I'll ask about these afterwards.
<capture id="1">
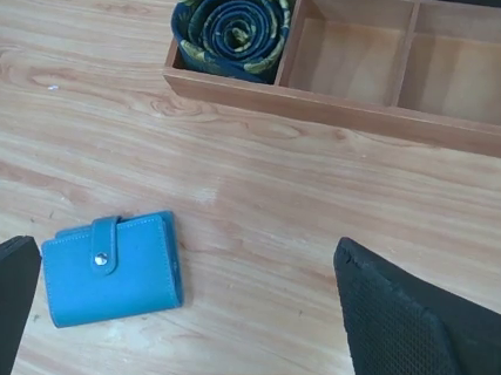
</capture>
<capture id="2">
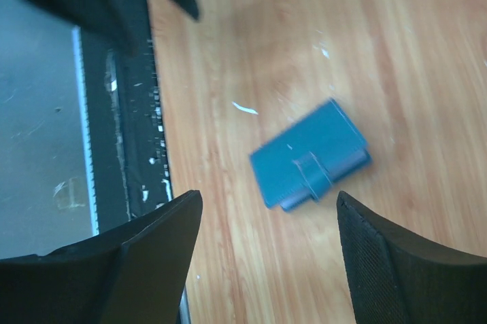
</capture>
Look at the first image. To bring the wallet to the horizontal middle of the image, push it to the right.
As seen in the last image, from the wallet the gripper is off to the left.
